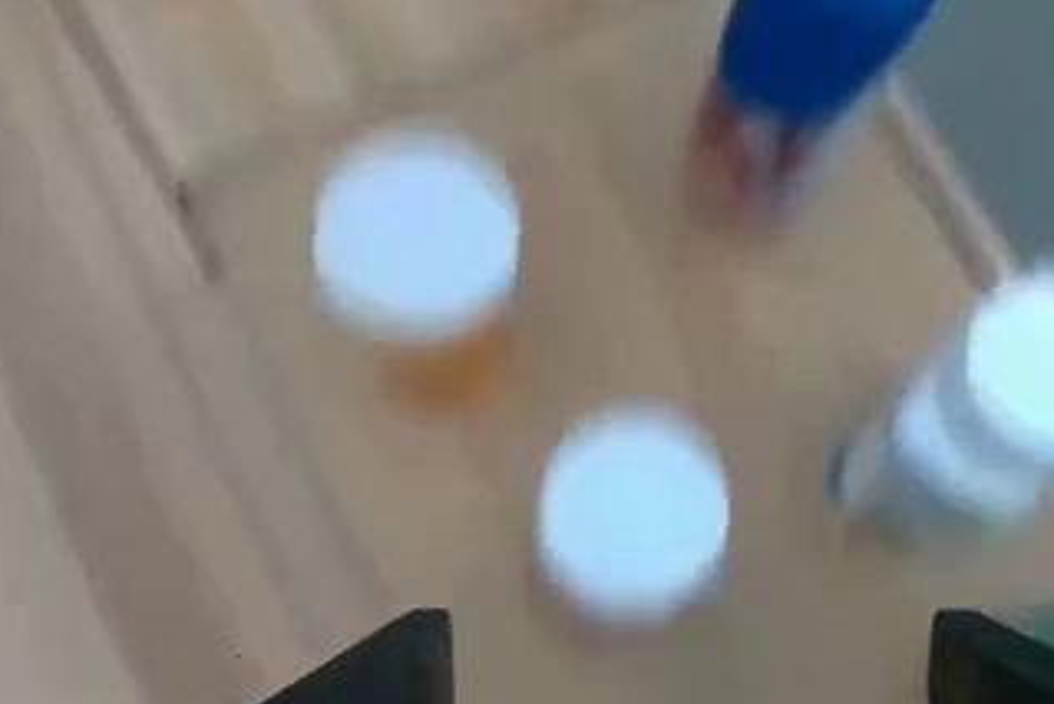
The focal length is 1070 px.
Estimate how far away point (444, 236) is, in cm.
23.4
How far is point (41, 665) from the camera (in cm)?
30.8
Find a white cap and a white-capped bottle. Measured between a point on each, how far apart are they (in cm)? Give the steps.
White cap: pixel (417, 199), depth: about 23.5 cm
White-capped bottle: pixel (1012, 411), depth: about 21.9 cm
Offset in the image plane: about 13.4 cm
Depth offset = 23.5 - 21.9 = 1.6 cm
Distance = sqrt(offset in the image plane^2 + depth offset^2) = sqrt(13.4^2 + 1.6^2) = 13.5 cm
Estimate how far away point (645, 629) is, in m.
0.286
